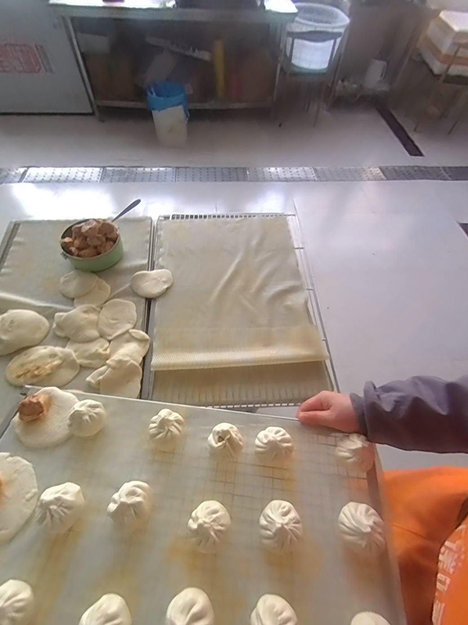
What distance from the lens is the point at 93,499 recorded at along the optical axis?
15.30 inches

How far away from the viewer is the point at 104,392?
0.563 metres

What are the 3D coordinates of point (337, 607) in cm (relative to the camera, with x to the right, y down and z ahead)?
(12.4, 35.1, 33.7)

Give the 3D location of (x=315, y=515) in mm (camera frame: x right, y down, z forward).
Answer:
(112, 281, 393)

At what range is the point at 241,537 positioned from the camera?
1.243 feet

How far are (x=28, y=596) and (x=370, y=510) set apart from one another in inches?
16.34

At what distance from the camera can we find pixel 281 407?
0.581m

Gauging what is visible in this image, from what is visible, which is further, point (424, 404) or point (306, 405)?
point (306, 405)

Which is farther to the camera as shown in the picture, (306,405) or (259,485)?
(306,405)

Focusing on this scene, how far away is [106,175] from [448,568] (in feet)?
8.867

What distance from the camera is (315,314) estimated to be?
71.1 cm

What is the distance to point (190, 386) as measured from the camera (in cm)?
60.1

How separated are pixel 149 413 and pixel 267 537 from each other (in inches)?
9.80

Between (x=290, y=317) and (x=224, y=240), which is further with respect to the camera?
(x=224, y=240)

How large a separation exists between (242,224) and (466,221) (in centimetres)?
212.4

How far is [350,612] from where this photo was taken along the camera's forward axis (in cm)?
33.3

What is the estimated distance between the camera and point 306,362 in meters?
0.625

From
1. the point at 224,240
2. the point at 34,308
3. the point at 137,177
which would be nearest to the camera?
the point at 34,308

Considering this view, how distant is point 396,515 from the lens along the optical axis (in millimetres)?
501

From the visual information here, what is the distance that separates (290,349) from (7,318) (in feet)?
2.099

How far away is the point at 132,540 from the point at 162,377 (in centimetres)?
28.7

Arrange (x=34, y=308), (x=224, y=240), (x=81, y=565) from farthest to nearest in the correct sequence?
(x=224, y=240) → (x=34, y=308) → (x=81, y=565)

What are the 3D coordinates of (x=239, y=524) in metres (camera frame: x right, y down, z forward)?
(0.008, 0.289, 0.388)
